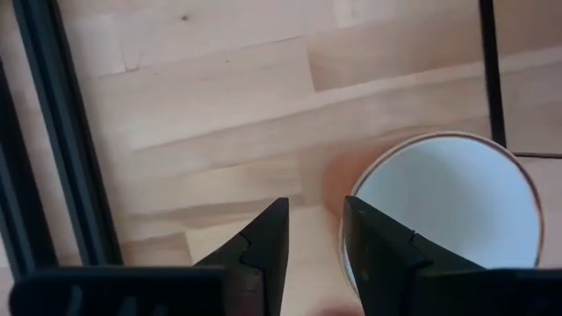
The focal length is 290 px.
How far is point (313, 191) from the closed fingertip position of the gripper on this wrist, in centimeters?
12.2

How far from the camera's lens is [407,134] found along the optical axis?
22.9 cm

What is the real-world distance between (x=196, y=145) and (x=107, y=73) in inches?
3.52

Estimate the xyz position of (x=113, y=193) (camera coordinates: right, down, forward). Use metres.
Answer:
(-0.137, 0.026, 0.228)

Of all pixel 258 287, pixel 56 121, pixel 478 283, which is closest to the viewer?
pixel 478 283

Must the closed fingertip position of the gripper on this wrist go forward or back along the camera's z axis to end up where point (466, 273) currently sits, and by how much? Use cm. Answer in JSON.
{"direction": "back", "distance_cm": 6.7}

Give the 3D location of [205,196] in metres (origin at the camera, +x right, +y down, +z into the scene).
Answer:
(-0.063, 0.028, 0.229)

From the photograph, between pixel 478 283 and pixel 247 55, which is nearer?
pixel 478 283

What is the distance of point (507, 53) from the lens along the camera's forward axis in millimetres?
227

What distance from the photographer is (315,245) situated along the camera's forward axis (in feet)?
0.769

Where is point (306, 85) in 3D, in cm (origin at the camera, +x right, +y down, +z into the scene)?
(1.9, -6.0, 22.6)

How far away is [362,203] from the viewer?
3.83 inches

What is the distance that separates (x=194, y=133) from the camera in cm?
22.6

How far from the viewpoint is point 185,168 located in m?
0.228

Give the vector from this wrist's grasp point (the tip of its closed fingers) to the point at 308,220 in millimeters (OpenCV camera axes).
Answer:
(10, 30, 123)

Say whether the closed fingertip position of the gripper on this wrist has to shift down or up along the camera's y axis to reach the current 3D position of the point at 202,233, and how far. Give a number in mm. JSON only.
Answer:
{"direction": "down", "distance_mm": 40}

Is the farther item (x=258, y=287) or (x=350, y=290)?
(x=350, y=290)

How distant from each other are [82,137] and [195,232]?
0.115m

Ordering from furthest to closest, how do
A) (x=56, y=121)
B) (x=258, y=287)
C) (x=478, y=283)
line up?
(x=56, y=121) > (x=258, y=287) > (x=478, y=283)

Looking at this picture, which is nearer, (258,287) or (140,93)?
(258,287)

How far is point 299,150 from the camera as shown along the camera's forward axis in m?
0.228

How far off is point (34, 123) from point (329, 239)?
0.821 feet

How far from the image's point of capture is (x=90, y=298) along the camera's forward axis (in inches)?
1.44

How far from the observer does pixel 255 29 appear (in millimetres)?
221

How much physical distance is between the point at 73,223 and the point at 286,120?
18.4cm

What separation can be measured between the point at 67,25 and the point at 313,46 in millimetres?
192

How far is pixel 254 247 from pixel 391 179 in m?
0.178
